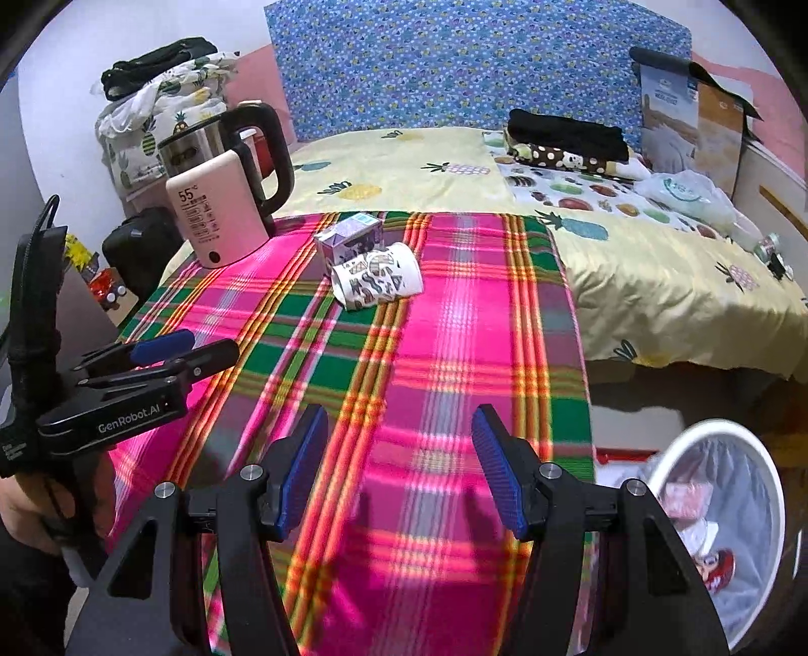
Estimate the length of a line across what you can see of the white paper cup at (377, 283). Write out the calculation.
Real size ≈ 5.4 cm
Edges: (367, 252), (383, 302)
Size in pixels = sqrt((383 - 367)^2 + (302 - 252)^2) = 52 px
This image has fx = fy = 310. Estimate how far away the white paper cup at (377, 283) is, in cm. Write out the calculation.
Depth = focal length * real size / size in pixels = 310 * 5.4 / 52 = 32.2 cm
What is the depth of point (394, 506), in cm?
17.8
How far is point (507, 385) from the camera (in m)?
0.23
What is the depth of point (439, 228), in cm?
38.8
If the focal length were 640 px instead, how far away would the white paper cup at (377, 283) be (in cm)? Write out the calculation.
Depth = focal length * real size / size in pixels = 640 * 5.4 / 52 = 66.5 cm
